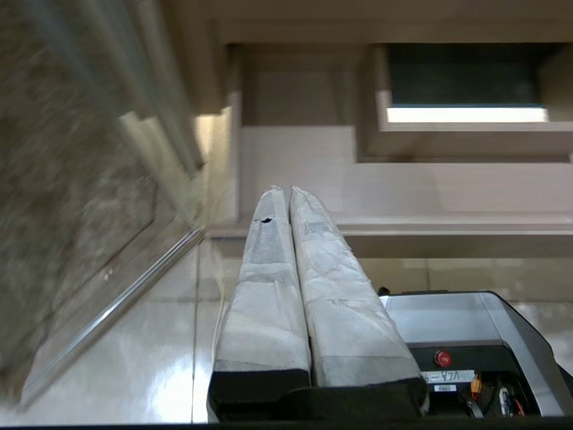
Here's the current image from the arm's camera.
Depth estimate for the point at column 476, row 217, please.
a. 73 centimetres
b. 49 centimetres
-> a
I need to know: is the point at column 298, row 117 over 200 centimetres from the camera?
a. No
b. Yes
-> a
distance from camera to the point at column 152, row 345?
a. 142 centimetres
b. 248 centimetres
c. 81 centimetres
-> c
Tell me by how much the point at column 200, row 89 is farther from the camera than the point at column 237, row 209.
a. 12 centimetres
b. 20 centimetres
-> a
